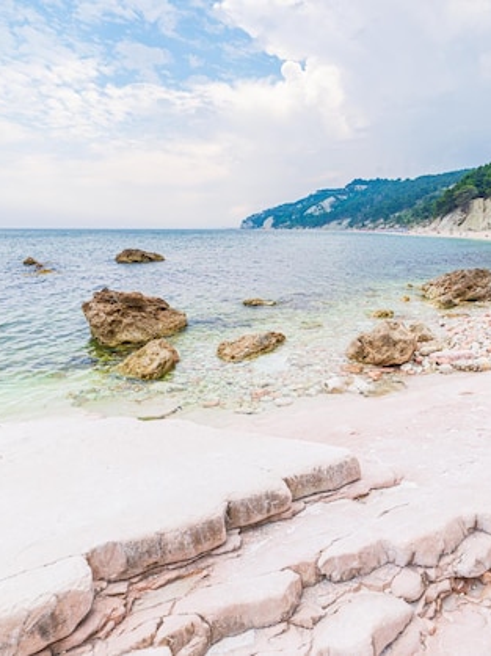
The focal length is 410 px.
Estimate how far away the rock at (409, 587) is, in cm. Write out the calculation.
Edges: (393, 578), (424, 592)
True span ≈ 24.3 cm
Apparent span = √((424 - 393)² + (592 - 578)²) = 34 px
Depth = focal length × true span / apparent span = 410 × 24.3 / 34 = 293.0 cm
